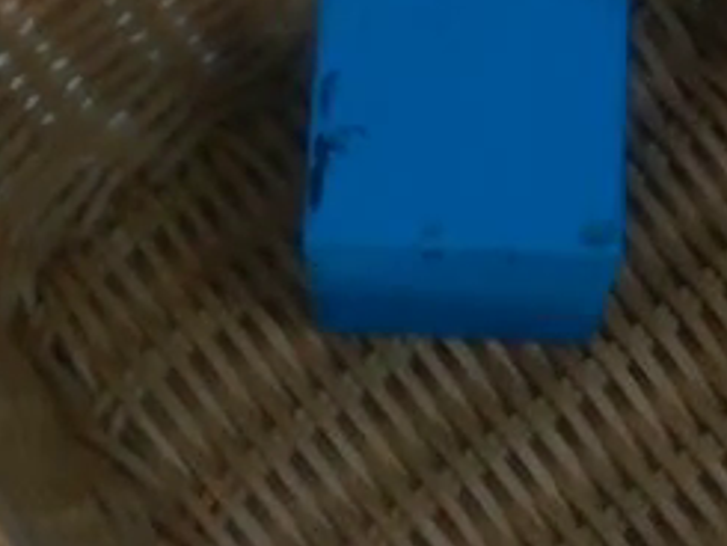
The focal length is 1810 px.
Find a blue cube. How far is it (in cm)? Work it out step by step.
Location: (464, 218)
Endpoints: (310, 140), (624, 152)
Apparent size = √((624 - 310)² + (152 - 140)²) = 314 px
True size ≈ 4.9 cm
Depth = focal length × true size / apparent size = 1810 × 4.9 / 314 = 28.2 cm
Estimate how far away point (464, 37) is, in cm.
28.6
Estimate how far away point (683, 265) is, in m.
0.33
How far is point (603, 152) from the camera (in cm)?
28.0
